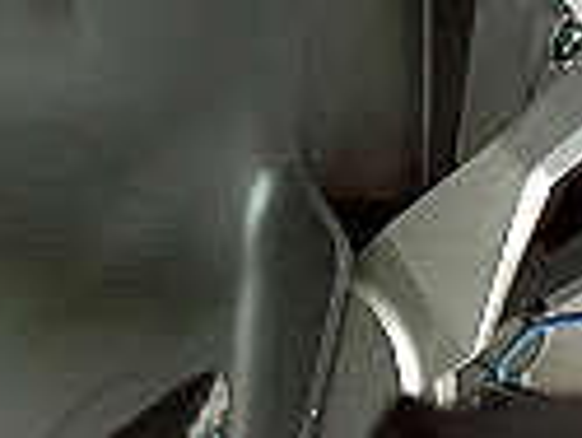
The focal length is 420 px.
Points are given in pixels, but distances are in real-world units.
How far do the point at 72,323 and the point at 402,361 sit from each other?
159mm

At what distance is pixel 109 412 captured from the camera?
7.31 inches

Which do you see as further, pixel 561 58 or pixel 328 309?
pixel 561 58

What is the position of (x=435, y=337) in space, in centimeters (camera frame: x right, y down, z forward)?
(7.4, 6.1, 21.7)

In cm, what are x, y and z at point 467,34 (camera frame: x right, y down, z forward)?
(15.3, -16.0, 37.6)

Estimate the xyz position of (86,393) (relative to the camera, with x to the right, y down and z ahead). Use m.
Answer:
(-0.091, 0.077, 0.177)

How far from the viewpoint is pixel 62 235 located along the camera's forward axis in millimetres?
162

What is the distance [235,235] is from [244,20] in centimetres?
10.7

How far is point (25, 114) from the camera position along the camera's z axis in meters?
0.148

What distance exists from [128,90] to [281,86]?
87 mm

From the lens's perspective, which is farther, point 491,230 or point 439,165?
point 439,165

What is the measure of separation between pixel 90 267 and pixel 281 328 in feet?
0.361

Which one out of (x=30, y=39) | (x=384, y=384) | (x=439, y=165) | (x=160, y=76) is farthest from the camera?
(x=439, y=165)

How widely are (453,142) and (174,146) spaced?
0.291m

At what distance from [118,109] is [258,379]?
164mm

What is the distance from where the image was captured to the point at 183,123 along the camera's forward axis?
0.629 ft

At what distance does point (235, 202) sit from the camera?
0.709 ft

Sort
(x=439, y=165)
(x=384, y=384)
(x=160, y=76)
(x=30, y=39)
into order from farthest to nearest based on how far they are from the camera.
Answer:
(x=439, y=165), (x=384, y=384), (x=160, y=76), (x=30, y=39)

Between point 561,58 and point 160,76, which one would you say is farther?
point 561,58

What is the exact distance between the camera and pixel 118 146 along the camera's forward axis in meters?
0.172

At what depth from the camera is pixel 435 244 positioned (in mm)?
222

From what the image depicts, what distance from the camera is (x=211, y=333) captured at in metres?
0.218

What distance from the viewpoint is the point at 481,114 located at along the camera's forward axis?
0.411 meters
